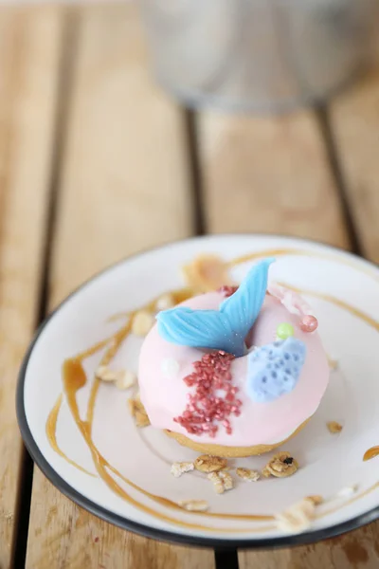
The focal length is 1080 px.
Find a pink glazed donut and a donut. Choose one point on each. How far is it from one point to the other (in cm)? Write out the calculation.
Pink glazed donut: at (250, 412), depth: about 43.6 cm
Donut: at (235, 368), depth: about 44.1 cm
Offset across the image: about 1.8 cm
Depth offset = 44.1 - 43.6 = 0.5 cm
Straight-line distance = sqrt(offset across the image^2 + depth offset^2) = sqrt(1.8^2 + 0.5^2) = 1.9 cm
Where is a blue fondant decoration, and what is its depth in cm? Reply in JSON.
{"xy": [220, 320], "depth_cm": 44.9}
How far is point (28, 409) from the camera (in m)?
0.47
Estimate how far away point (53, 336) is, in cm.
50.1
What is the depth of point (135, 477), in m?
0.45
